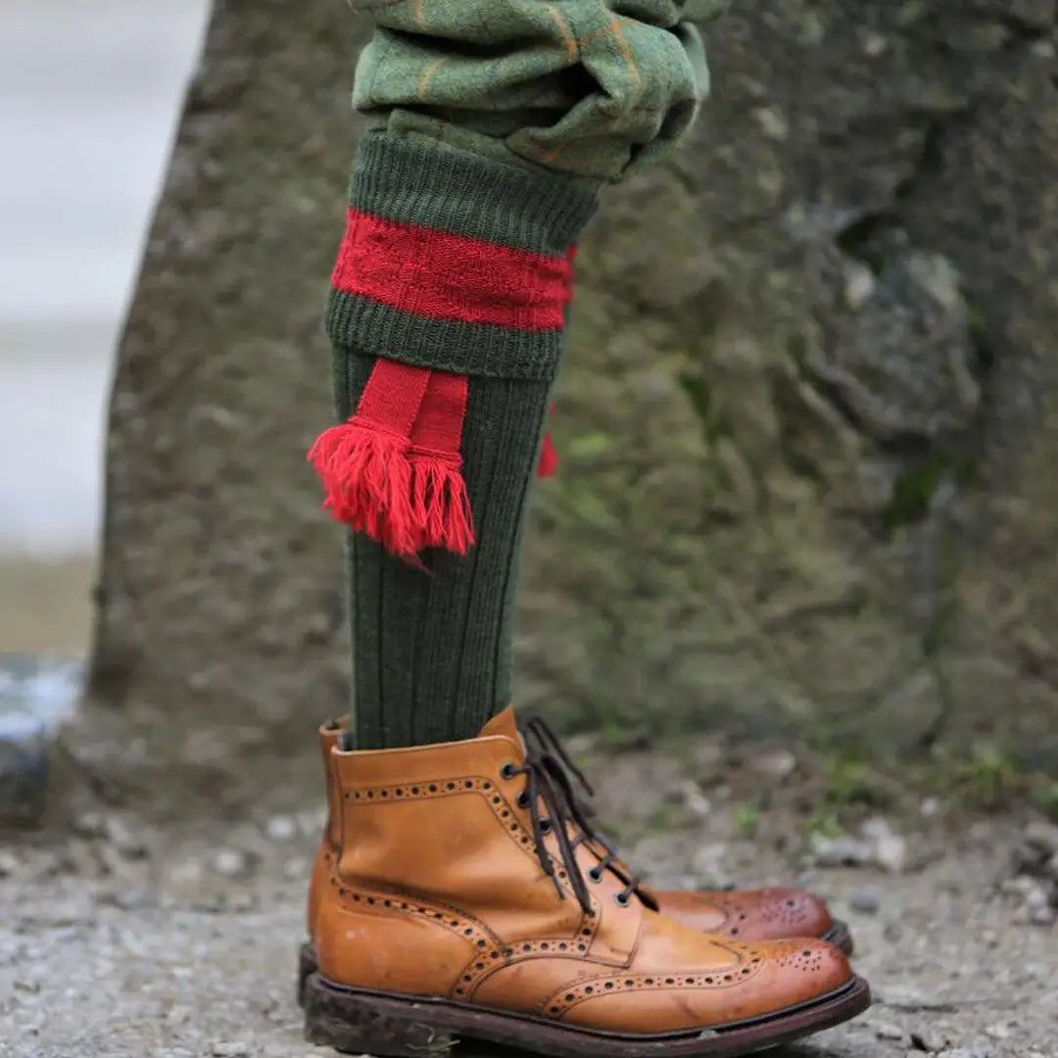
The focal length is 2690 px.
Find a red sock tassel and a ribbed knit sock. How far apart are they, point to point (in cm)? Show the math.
Red sock tassel: at (401, 462), depth ≈ 140.9 cm
Ribbed knit sock: at (483, 336), depth ≈ 142.0 cm
Difference across the image ≈ 7.9 cm
Depth difference = 142.0 − 140.9 = 1.1 cm
Distance = √(difference across the image² + depth difference²) = √(7.9² + 1.1²) = 8.0 cm
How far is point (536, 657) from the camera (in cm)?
200.1
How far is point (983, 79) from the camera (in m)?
1.907
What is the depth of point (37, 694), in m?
2.049
